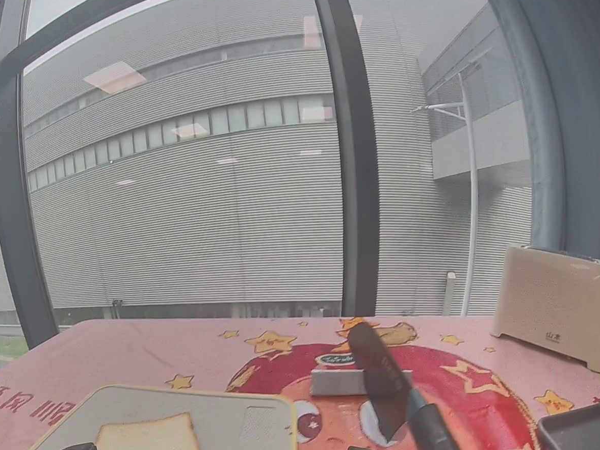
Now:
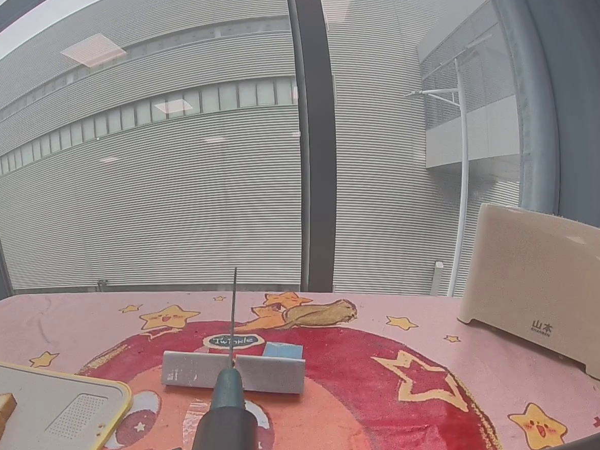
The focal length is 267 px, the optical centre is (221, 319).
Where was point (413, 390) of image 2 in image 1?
[473, 386]
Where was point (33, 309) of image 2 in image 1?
[122, 334]
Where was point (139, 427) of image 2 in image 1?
[313, 425]
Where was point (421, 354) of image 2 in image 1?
[472, 362]
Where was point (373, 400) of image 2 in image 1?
[451, 393]
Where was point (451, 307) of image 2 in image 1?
[485, 325]
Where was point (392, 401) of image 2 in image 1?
[463, 393]
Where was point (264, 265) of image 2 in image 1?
[309, 288]
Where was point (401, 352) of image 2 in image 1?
[458, 361]
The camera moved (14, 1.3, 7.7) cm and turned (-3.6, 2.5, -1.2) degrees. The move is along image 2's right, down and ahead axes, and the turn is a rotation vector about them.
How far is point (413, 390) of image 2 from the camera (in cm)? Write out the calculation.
Same point in image 1: (473, 386)
Lens distortion: too large to triangulate
Estimated depth: about 19.2 cm
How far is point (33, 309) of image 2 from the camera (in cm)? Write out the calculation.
Same point in image 1: (122, 334)
Lens distortion: too large to triangulate
Estimated depth: about 46.4 cm
